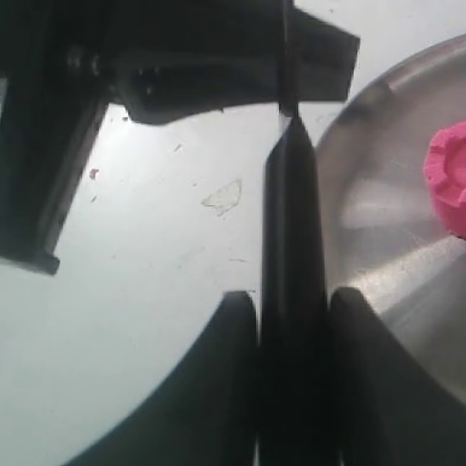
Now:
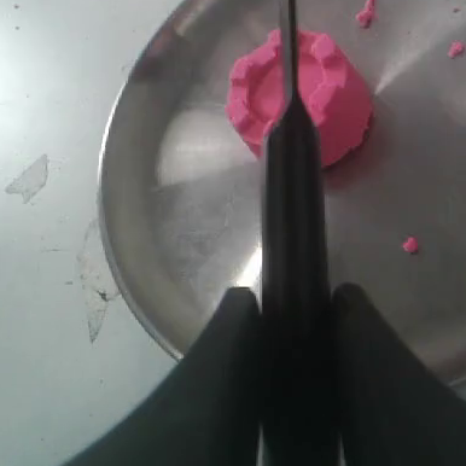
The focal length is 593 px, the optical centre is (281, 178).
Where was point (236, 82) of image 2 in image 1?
[435, 149]
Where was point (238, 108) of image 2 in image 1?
[437, 171]
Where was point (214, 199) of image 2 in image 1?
[392, 245]
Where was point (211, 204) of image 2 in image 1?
[390, 249]
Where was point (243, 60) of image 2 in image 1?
[444, 132]
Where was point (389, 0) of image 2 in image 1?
out of view
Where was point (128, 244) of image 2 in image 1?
hidden
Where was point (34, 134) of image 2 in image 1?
[231, 160]
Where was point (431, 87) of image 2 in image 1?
out of view
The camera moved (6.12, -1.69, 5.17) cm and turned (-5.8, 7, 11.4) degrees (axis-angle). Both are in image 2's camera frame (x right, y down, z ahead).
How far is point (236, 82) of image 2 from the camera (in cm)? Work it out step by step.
In image 1: (435, 149)
Lens distortion: small
Without the rotation = (435, 149) rotated by (5.8, -7, -11.4) degrees = (347, 67)
Disparity in x = 347 - 236 = 111 px
Pixels from centre = 347 - 281 = 66 px
Depth = (focal length * move right - pixels from centre * move ahead) / disparity = (593 * 6.12 - 66 * 5.17) / 111 = (3629.16 - 341.22) / 111 = 3287.94 / 111 = 29.6 cm
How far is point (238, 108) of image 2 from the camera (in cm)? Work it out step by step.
In image 1: (437, 171)
Lens distortion: small
Without the rotation = (437, 171) rotated by (5.8, -7, -11.4) degrees = (353, 89)
Disparity in x = 353 - 238 = 115 px
Pixels from centre = 353 - 281 = 72 px
Depth = (focal length * move right - pixels from centre * move ahead) / disparity = (593 * 6.12 - 72 * 5.17) / 115 = (3629.16 - 372.24) / 115 = 3256.92 / 115 = 28.3 cm
